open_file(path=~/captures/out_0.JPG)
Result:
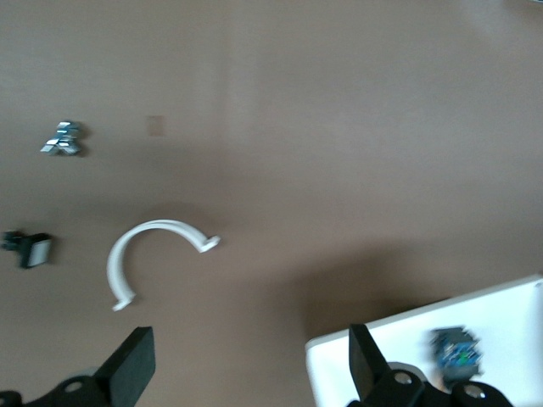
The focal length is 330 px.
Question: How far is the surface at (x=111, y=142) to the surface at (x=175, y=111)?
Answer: 0.105 m

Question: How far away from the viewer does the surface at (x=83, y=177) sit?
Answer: 0.493 m

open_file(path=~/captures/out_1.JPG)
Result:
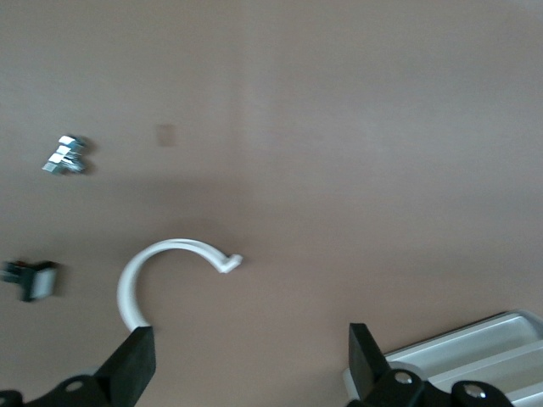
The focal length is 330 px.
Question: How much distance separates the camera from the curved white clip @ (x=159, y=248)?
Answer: 0.453 m

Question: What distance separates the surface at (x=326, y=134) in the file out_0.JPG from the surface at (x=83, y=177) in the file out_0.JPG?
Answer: 0.372 m

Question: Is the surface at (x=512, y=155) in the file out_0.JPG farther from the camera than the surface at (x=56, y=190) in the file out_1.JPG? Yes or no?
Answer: Yes

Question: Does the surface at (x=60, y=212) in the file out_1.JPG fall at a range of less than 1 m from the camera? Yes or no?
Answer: Yes

